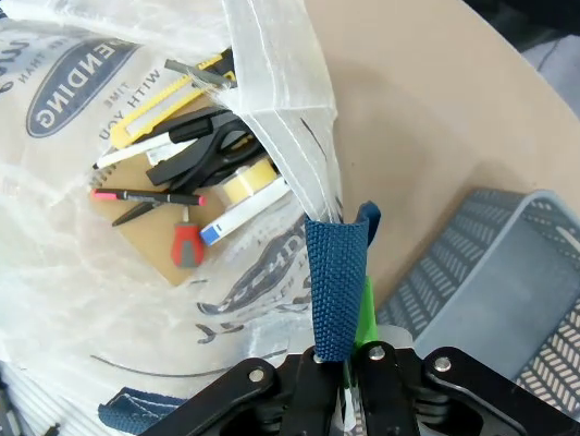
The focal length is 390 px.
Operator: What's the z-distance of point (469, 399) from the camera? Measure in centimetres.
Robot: The depth is 8.4 cm.
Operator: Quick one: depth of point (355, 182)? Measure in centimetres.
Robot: Maybe 37.8 cm.
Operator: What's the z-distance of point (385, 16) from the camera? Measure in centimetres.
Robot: Roughly 34.4 cm.
